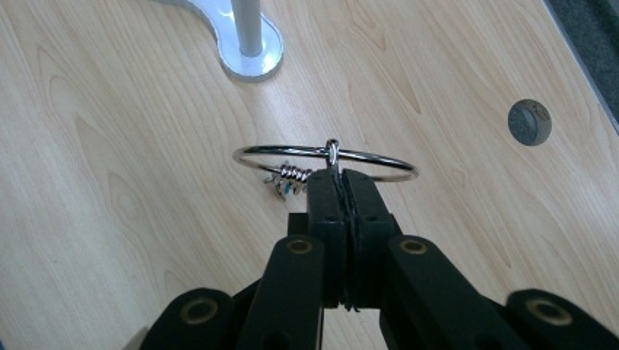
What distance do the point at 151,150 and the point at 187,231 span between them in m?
0.08

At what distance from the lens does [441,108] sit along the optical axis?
0.32m

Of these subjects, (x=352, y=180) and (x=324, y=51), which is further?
(x=324, y=51)

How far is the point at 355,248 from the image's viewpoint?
82 mm

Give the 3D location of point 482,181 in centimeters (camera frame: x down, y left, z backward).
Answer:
(0.6, -17.4, -31.5)

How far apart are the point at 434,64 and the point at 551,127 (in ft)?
0.47

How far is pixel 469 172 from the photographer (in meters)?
0.31

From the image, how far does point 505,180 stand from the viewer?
318 mm

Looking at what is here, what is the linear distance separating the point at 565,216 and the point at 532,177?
0.178 ft

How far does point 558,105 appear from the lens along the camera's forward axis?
333 millimetres

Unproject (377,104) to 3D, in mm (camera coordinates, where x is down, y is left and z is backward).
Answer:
(-70, -67, -307)

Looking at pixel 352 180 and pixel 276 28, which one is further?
pixel 276 28

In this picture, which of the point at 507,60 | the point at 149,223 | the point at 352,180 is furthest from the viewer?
the point at 507,60

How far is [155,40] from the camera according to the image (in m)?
0.29

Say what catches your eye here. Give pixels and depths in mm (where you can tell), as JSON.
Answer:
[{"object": "ring", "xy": [367, 158]}, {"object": "round grey grommet", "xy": [529, 123], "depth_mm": 328}]

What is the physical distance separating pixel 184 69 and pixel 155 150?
0.258ft

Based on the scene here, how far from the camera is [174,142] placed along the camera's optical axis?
280mm

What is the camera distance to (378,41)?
1.026 ft
